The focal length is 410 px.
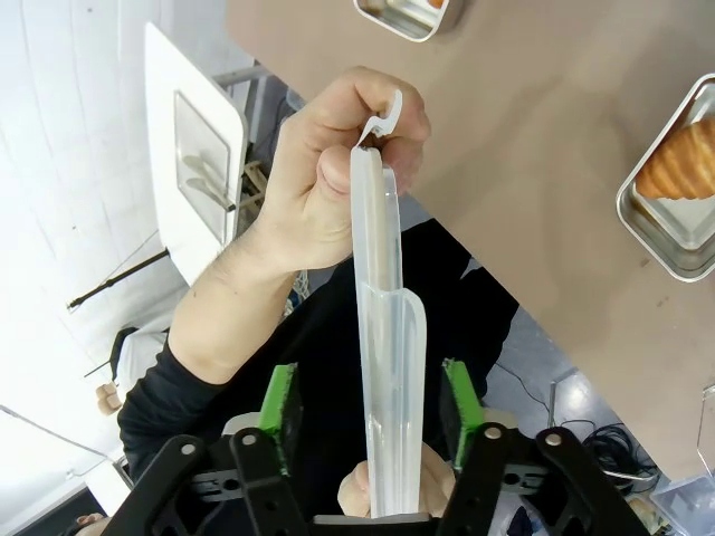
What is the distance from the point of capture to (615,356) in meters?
0.463

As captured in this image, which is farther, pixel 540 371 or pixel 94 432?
pixel 94 432

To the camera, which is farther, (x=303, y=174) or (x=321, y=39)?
(x=321, y=39)

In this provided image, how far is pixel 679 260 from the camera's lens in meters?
0.320

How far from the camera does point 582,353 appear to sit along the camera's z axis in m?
0.500

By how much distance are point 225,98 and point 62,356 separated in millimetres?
2312

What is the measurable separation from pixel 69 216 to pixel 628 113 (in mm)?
2053

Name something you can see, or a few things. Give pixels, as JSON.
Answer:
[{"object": "lid", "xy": [379, 280]}]

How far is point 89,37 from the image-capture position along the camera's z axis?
1.074 metres

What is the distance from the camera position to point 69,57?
1067 millimetres

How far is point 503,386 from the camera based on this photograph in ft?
6.313

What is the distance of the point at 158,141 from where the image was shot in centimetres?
116.9

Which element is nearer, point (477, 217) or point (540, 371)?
point (477, 217)

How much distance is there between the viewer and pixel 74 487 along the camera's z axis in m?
3.325

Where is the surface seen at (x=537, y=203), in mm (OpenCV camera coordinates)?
(218, -79, 454)

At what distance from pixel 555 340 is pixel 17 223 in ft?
6.525

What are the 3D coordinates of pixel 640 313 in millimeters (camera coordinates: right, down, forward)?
(348, 55, 411)

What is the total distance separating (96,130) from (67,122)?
15.4 centimetres
